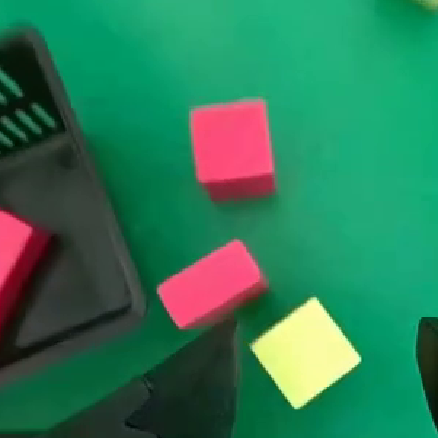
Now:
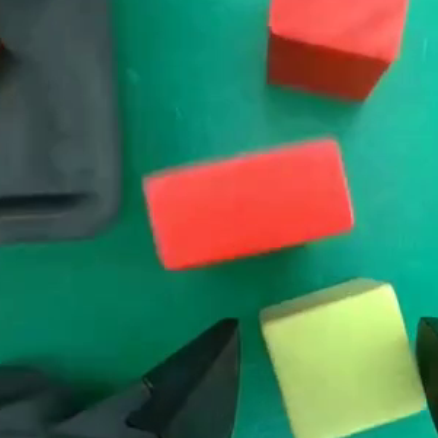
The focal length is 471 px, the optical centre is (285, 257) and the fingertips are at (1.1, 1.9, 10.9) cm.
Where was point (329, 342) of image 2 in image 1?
[292, 341]
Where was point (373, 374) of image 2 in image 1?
[323, 350]
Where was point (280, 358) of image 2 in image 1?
[263, 361]
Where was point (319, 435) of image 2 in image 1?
[304, 397]
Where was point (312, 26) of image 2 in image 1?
[222, 171]
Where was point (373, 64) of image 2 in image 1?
[265, 176]
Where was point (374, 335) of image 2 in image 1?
[317, 328]
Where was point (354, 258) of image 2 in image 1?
[299, 288]
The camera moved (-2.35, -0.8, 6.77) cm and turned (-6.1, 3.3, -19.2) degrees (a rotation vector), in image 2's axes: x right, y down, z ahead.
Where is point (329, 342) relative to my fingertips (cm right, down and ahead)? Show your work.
Match in image 1: (292, 341)
Lens distortion: small
With the camera's turn undone = (292, 341) rotated by (6.1, -3.3, 19.2) degrees = (246, 284)
Shift in x = 246 − 329 = -83 px
Pixels from centre = 246 − 285 = -39 px
Depth = (focal length × move right − pixels from centre × move ahead) / shift = (471 × (-2.35) − (-39) × 6.77) / (-83) = (-1106.85 − (-264.03)) / (-83) = -842.82 / (-83) = 10.2 cm
Right of the camera = (x − centre x) × depth / focal length = (329 − 285) × 10.2 / 471 = 1.0 cm
Down from the camera = (y − centre y) × depth / focal length = (342 − 257) × 10.2 / 471 = 1.8 cm
From the fingertips = (right, down, depth) − fingertips = (1.0, 1.8, 10.2) − (1.1, 1.9, 10.9) = (-0.1, -0.1, -0.7) cm
Between the fingers? yes
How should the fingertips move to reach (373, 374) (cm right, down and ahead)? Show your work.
Match in image 1: (323, 350)
Lens distortion: small
With the camera's turn undone = (323, 350) rotated by (6.1, -3.3, 19.2) degrees = (272, 302)
Shift in x = 272 − 373 = -101 px
Pixels from centre = 272 − 285 = -13 px
Depth = (focal length × move right − pixels from centre × move ahead) / shift = (471 × (-2.35) − (-13) × 6.77) / (-101) = (-1106.85 − (-88.01)) / (-101) = -1018.84 / (-101) = 10.1 cm
Right of the camera = (x − centre x) × depth / focal length = (373 − 285) × 10.1 / 471 = 1.9 cm
Down from the camera = (y − centre y) × depth / focal length = (374 − 257) × 10.1 / 471 = 2.5 cm
From the fingertips = (right, down, depth) − fingertips = (1.9, 2.5, 10.1) − (1.1, 1.9, 10.9) = (0.8, 0.6, -0.8) cm
Between the fingers? yes
